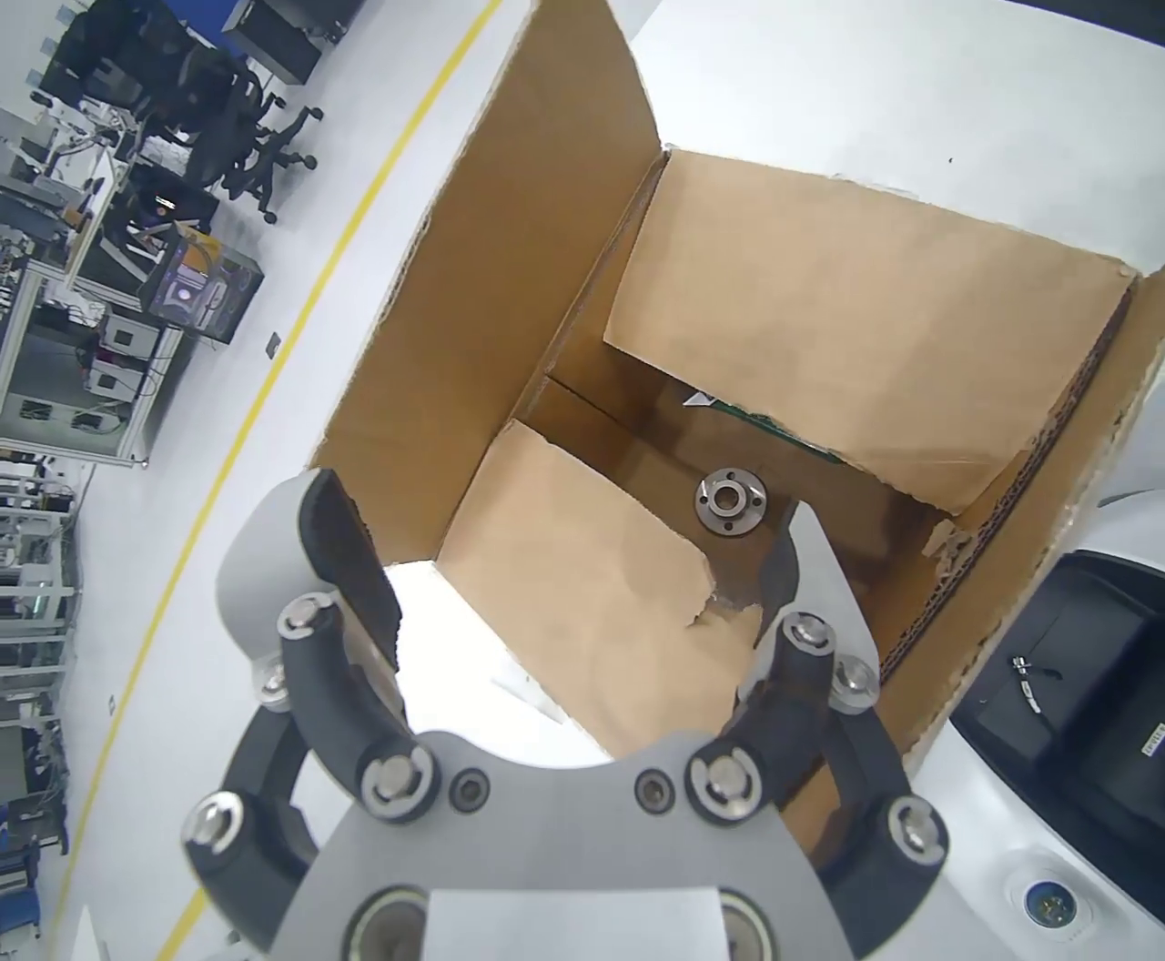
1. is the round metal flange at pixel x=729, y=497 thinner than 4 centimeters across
No.
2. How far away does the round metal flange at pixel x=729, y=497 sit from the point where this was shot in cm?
That's 36.2 centimeters.
